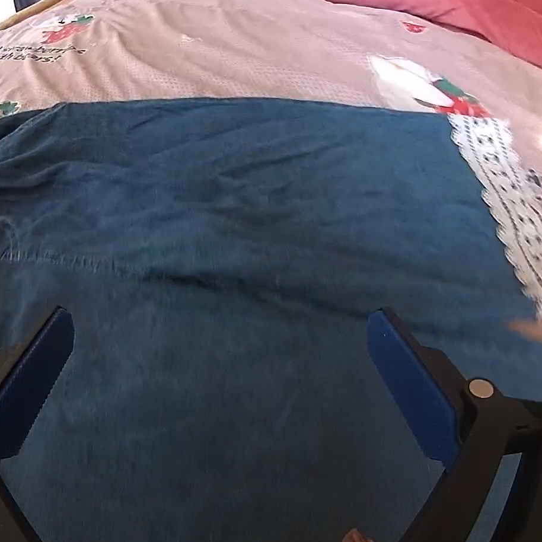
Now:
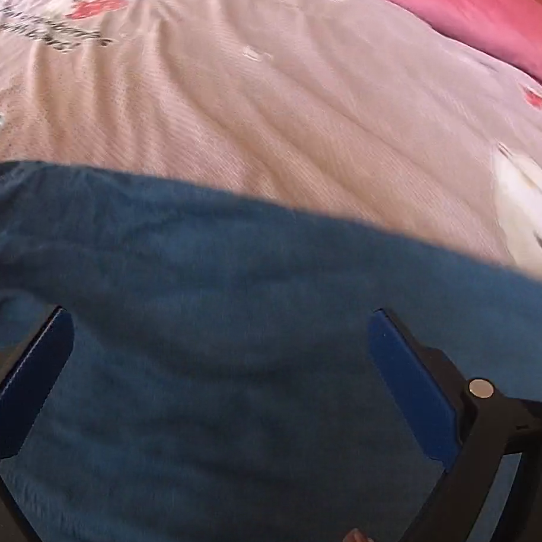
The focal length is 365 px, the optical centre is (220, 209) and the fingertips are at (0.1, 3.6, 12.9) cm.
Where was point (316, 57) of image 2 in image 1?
[233, 33]
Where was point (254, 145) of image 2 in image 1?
[198, 81]
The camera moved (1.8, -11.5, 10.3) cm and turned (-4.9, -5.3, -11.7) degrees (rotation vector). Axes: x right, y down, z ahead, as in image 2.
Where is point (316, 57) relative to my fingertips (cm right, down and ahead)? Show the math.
Same point in image 1: (233, 33)
Lens distortion: too large to triangulate
Estimated depth ≈ 31.1 cm
Right of the camera ≈ 9.0 cm
Down from the camera ≈ -14.2 cm
Offset = (right, down, depth) - fingertips = (9.0, -14.2, 31.1) - (0.1, 3.6, 12.9) = (8.9, -17.8, 18.2) cm
Is that point where the fingertips would close? no
